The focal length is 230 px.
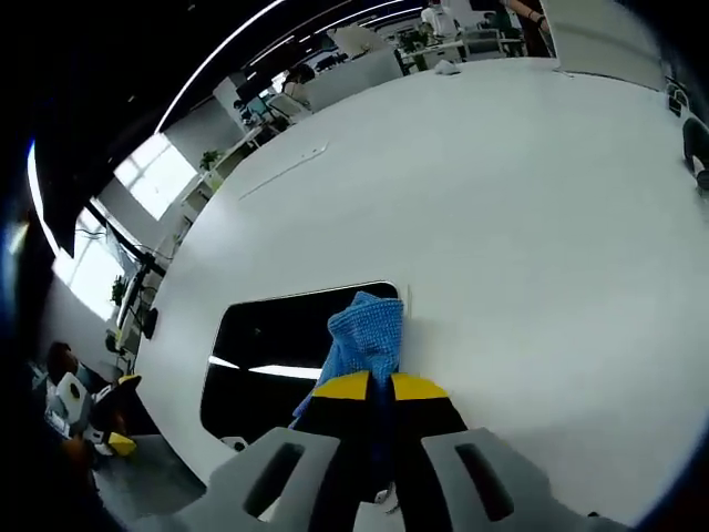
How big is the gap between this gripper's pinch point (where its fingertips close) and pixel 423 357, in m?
0.024

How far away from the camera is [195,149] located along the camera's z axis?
11.802 feet

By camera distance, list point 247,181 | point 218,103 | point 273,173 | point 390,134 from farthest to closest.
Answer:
1. point 218,103
2. point 247,181
3. point 273,173
4. point 390,134

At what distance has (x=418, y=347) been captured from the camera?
139 millimetres

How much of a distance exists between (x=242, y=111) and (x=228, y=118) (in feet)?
4.645

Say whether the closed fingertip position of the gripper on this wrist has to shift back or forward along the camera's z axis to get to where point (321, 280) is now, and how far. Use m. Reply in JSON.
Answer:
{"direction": "forward", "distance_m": 0.085}

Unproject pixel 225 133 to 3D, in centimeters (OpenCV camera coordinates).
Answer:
(-331.9, -315.2, 400.4)

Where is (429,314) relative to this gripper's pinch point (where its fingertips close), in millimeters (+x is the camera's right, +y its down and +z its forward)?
(30, -25, 21)

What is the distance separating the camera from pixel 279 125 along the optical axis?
10.402ft

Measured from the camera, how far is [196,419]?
0.593 ft

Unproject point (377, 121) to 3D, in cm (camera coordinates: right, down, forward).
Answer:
(2.0, -31.5, 42.6)

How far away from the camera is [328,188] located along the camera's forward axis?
0.318m

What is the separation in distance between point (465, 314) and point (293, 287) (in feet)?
0.538

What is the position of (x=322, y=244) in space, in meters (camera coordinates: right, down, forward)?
(-0.048, -0.026, 0.244)

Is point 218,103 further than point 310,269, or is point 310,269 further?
point 218,103

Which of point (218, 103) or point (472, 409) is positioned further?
point (218, 103)

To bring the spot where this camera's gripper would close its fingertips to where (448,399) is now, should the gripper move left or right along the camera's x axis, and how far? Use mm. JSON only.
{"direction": "right", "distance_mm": 21}

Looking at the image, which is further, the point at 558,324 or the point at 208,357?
the point at 208,357

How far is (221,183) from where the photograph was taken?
310.3cm

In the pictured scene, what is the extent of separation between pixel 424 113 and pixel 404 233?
0.312 m

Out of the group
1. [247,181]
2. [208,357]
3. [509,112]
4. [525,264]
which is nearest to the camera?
[525,264]

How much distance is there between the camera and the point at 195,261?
46.3 cm

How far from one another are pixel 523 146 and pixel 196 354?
0.502m

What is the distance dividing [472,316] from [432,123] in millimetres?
325

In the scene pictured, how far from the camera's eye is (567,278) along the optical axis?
11.3cm

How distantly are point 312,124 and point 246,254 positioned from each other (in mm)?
628

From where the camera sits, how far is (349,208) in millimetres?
261
